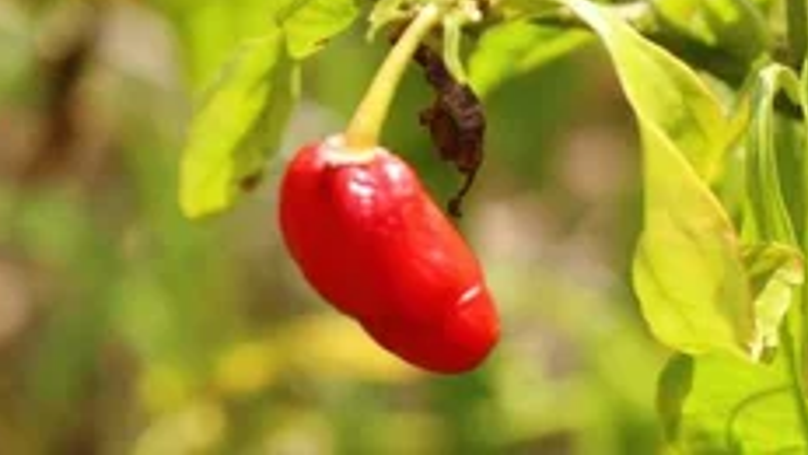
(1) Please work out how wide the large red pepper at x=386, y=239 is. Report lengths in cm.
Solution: approximately 1.7 cm
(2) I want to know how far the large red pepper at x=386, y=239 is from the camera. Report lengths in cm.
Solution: approximately 42.9 cm
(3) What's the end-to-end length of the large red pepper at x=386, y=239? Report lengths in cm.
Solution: approximately 2.8 cm
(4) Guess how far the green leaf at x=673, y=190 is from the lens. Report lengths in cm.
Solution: approximately 39.7 cm
